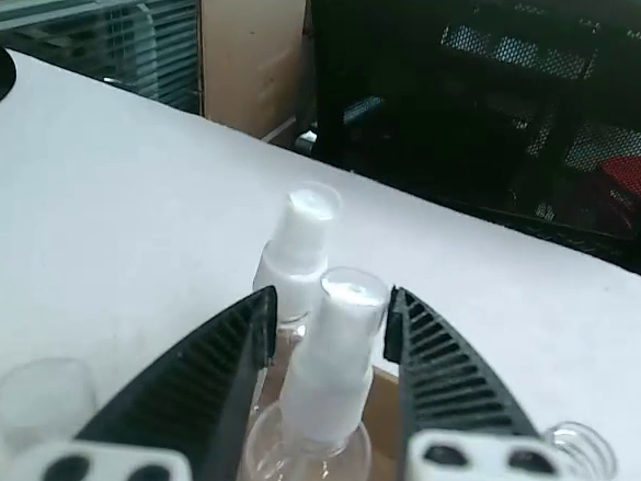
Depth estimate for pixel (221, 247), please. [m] 0.354 m, roughly.
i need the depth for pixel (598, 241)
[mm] 534 mm, roughly.
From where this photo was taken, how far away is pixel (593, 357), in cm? 32.1 cm, roughly.
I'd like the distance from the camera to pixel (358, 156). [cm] 63.6 cm from the camera.
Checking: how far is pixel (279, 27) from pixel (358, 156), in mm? I get 716 mm.
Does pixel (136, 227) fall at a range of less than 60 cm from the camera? Yep
